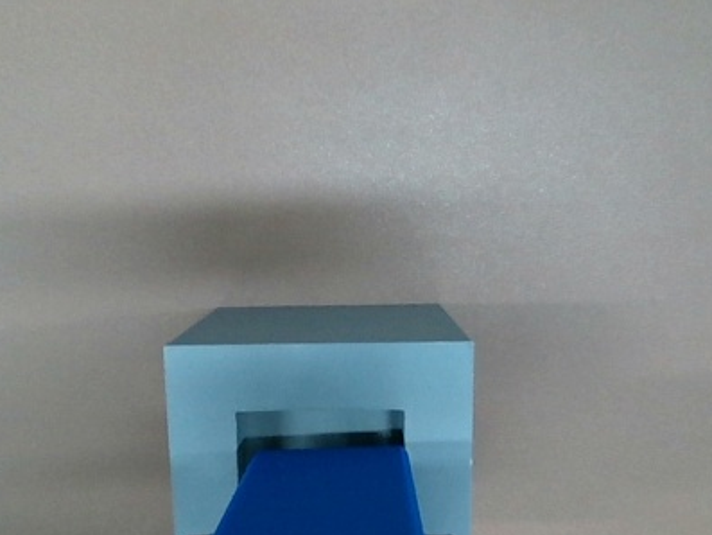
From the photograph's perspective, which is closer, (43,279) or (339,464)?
(339,464)

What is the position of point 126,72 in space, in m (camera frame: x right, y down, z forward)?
(-0.088, -0.074, 0.271)

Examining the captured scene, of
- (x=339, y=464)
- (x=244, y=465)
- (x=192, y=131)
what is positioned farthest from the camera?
(x=192, y=131)

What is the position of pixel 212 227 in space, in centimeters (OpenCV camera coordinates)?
(-5.6, -1.6, 27.5)

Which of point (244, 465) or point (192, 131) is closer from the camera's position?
point (244, 465)

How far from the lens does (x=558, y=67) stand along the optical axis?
271mm

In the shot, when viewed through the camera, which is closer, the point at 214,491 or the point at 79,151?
the point at 214,491

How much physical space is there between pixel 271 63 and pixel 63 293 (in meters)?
0.122

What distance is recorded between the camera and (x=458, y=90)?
0.272 metres

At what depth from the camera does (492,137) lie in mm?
273

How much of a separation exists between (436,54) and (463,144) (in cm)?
3.5

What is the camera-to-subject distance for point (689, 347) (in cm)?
28.0

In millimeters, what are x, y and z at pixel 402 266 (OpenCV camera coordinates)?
(19, 0, 277)

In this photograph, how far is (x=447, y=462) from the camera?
0.202 meters

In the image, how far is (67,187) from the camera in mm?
274

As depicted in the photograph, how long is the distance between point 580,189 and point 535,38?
61 millimetres

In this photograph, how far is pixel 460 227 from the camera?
27.6cm

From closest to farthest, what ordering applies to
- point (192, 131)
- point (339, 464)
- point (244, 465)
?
point (339, 464) < point (244, 465) < point (192, 131)

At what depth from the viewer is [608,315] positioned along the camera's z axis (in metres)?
0.278

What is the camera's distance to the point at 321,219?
275mm

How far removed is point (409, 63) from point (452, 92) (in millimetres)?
20

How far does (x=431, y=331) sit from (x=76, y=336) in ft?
0.492

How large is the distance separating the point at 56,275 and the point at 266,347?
123 millimetres
